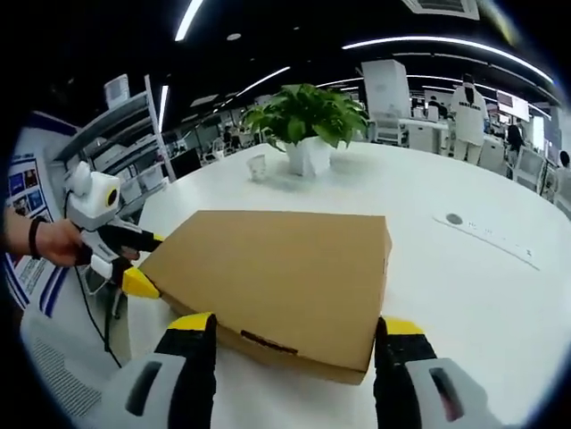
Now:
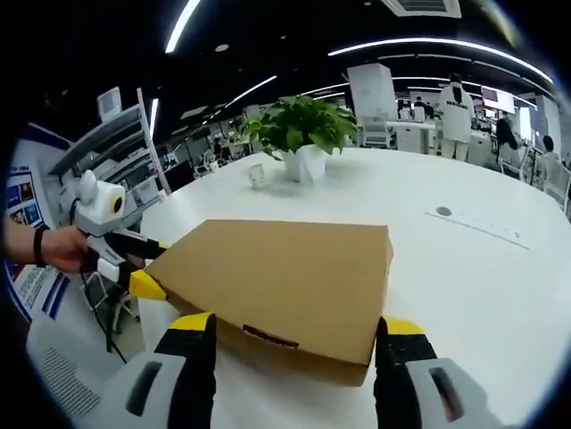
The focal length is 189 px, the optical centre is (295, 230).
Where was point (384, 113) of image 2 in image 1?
[397, 110]
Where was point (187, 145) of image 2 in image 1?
[197, 132]
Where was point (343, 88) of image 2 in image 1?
[357, 83]
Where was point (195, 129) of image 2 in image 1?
[206, 116]
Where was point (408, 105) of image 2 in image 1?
[422, 104]
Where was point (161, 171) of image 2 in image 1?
[167, 158]
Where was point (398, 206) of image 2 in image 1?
[404, 210]
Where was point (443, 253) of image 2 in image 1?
[450, 269]
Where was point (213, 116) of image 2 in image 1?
[224, 104]
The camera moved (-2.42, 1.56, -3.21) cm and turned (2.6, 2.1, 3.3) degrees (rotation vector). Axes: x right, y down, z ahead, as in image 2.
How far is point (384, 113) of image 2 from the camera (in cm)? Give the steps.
Same point in image 1: (397, 110)
Lens distortion: too large to triangulate
Depth ≈ 389.8 cm
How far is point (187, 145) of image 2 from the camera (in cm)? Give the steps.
Same point in image 1: (197, 132)
Lens distortion: too large to triangulate
Depth ≈ 477.5 cm
